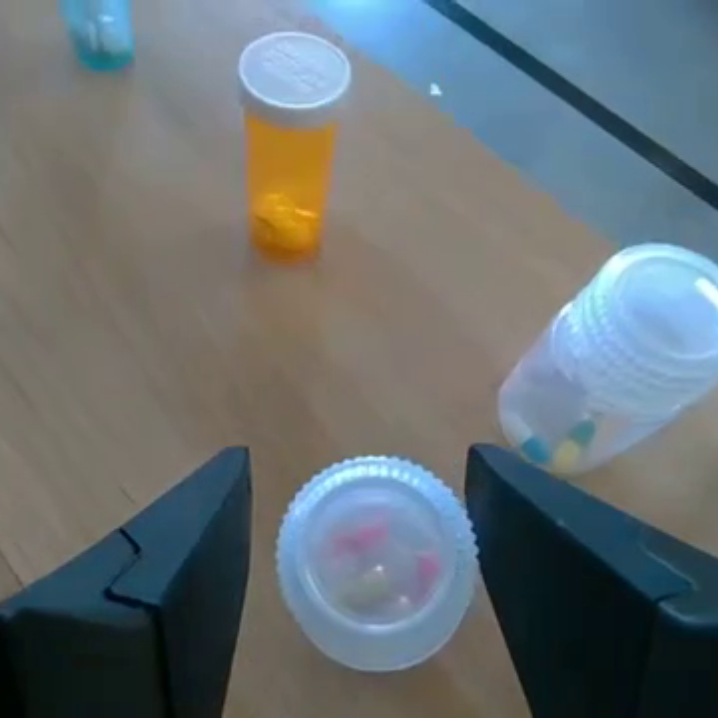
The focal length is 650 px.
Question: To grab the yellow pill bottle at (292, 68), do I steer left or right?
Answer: Left, as far as I can tell.

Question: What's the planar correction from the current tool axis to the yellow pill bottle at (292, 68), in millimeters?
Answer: Move the gripper 15 millimeters to the left and 66 millimeters up.

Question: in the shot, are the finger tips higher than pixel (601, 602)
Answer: Yes.

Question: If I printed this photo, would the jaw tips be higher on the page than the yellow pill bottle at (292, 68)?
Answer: No.

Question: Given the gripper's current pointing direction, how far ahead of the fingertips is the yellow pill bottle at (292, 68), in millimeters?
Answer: Approximately 66 millimeters.

